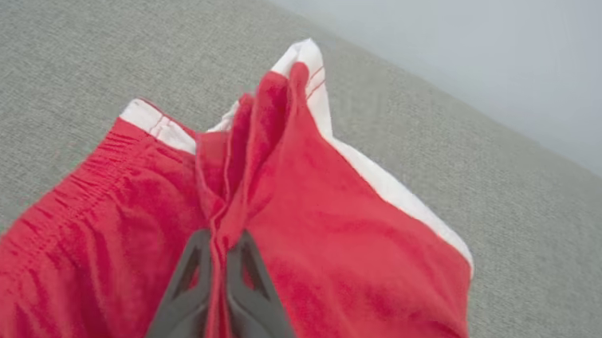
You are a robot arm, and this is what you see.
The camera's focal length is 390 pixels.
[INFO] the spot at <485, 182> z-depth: 0.273 m
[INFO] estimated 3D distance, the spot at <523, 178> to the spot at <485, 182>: 0.038 m
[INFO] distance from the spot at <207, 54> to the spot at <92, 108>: 0.081 m
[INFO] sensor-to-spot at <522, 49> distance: 0.441 m
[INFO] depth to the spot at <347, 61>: 0.294 m
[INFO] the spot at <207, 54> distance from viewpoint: 0.242 m
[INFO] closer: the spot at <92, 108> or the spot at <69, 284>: the spot at <69, 284>
